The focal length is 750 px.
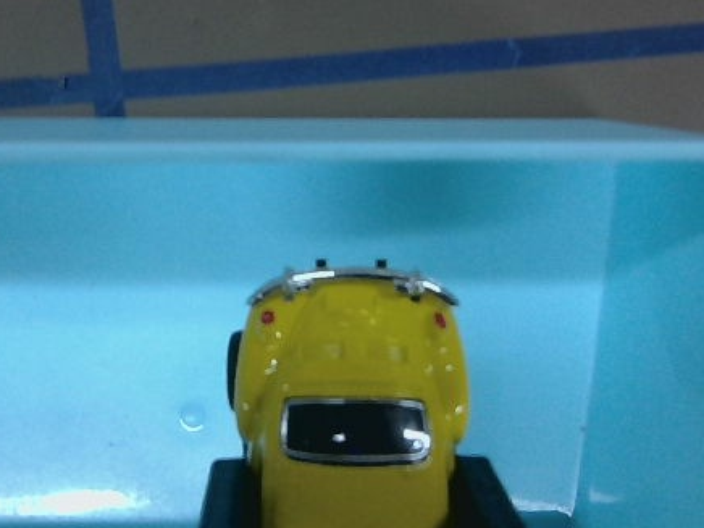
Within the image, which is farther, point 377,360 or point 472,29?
point 472,29

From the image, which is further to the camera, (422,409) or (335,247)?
(335,247)

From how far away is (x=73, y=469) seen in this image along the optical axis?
0.28m

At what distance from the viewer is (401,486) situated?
0.446ft

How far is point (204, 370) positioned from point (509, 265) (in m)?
0.12

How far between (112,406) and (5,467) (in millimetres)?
49

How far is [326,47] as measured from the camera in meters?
0.25

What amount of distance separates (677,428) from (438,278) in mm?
88

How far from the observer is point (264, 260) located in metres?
0.26

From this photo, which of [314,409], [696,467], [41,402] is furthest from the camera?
[41,402]

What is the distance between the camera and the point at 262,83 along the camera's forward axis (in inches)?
9.75

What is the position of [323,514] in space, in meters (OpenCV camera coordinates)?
(-0.005, 0.045, 0.138)

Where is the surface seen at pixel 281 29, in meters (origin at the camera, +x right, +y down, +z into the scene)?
(-0.023, -0.077, 0.244)

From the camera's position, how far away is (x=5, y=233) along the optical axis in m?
0.25

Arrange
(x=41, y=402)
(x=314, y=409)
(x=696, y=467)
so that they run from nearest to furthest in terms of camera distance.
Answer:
(x=314, y=409)
(x=696, y=467)
(x=41, y=402)

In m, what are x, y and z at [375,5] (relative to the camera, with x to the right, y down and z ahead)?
(0.008, -0.085, 0.246)

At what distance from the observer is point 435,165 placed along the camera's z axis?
0.26m

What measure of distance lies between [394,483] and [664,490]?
0.15 metres

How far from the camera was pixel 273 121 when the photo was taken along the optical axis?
0.774 feet

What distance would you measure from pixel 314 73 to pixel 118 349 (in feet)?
0.40

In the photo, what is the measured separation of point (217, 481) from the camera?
0.14m

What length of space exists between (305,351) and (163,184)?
0.13m
